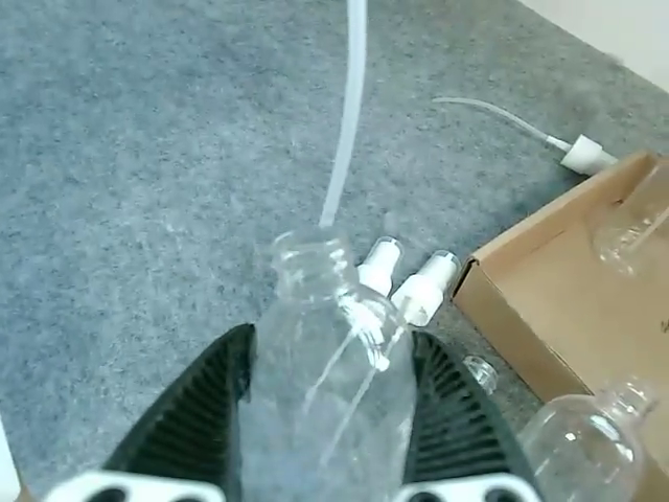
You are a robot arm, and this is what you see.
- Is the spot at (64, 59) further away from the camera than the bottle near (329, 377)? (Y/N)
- Y
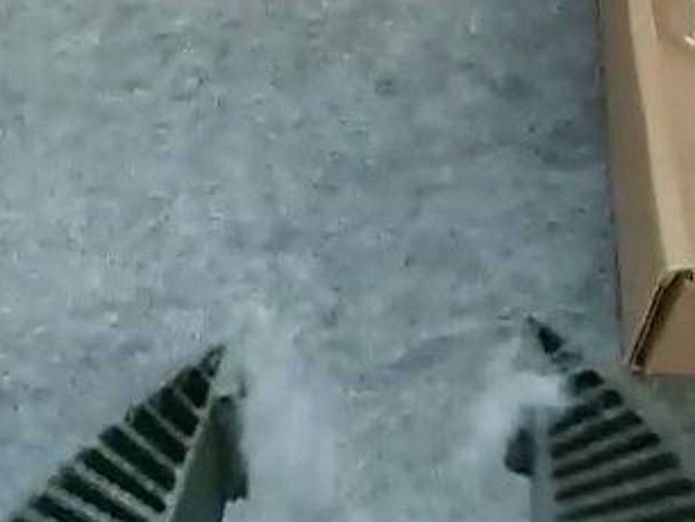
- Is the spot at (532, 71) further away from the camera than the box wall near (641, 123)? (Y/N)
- Y
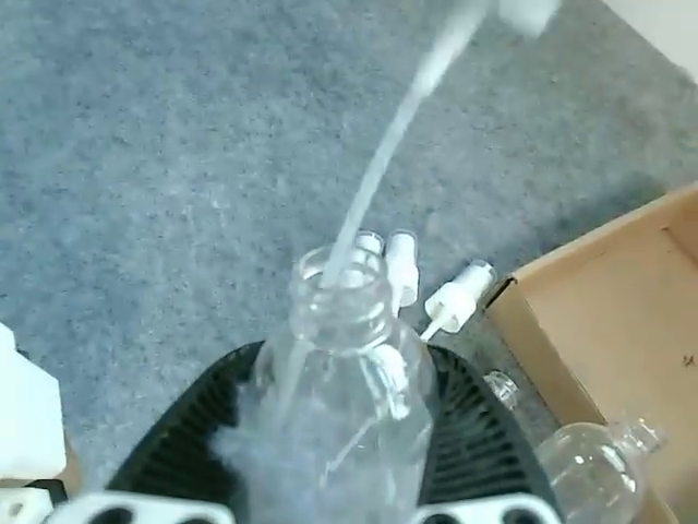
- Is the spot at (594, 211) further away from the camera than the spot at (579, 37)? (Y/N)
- N
